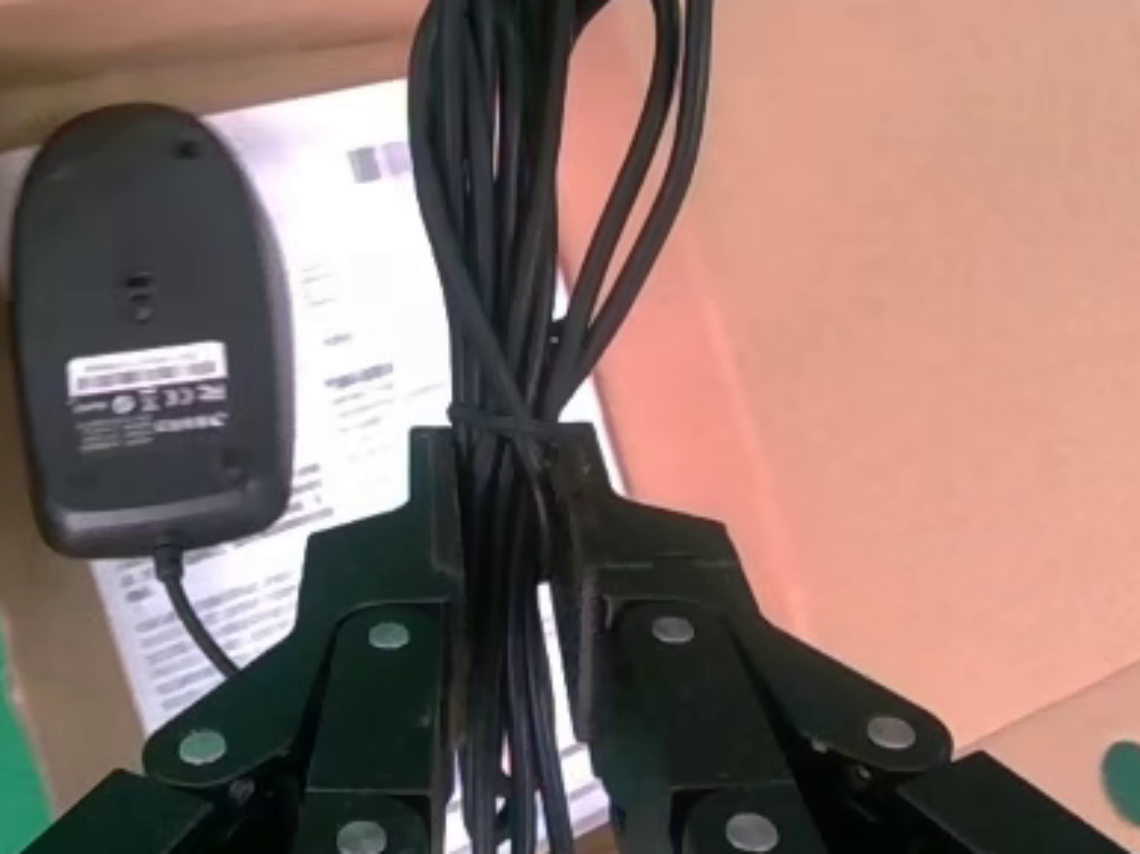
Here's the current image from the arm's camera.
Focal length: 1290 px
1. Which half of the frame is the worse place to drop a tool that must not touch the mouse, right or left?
left
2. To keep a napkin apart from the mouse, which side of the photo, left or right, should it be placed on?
right
